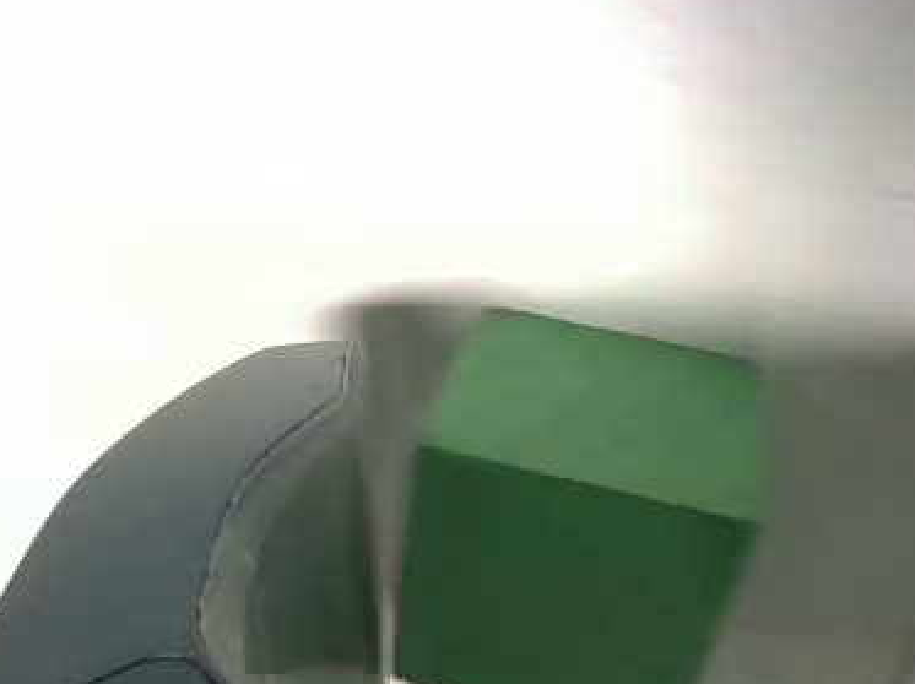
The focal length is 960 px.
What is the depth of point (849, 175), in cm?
11.8
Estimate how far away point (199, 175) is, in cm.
14.8
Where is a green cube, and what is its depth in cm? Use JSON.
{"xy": [589, 494], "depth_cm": 10.8}
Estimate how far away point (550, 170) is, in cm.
13.0
